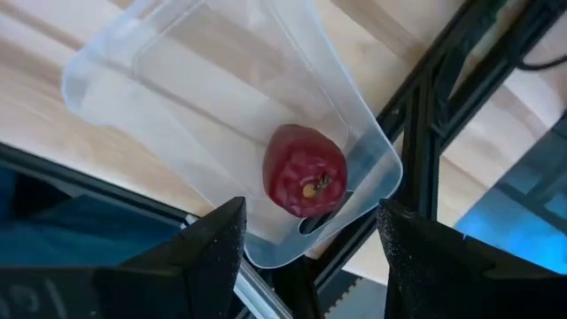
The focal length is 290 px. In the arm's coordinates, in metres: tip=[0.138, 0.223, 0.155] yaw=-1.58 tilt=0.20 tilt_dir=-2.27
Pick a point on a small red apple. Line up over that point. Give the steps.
Small red apple: at (305, 181)
Going straight down, the gripper lands at: (271, 96)
Gap right in the image ≈ 0.013 m
Gap up in the image ≈ -0.036 m
Image right, in the arm's axes = (cos(yaw), sin(yaw)) = (cos(-1.58), sin(-1.58)) = (-0.009, -1.000)
Image up, in the arm's axes = (-sin(yaw), cos(yaw)) = (1.000, -0.009)
Move = gap right * image right + gap up * image up = 0.013 * (-0.009, -1.000) + (-0.036) * (1.000, -0.009) = (-0.036, -0.013) m
Goal = tip + move = (0.138, 0.223) + (-0.036, -0.013) = (0.102, 0.210) m
Length of the move = sqrt((-0.036)^2 + (-0.013)^2) = 0.038 m
Lined up already (within 0.02 m)? 0.038 >= 0.02, so no
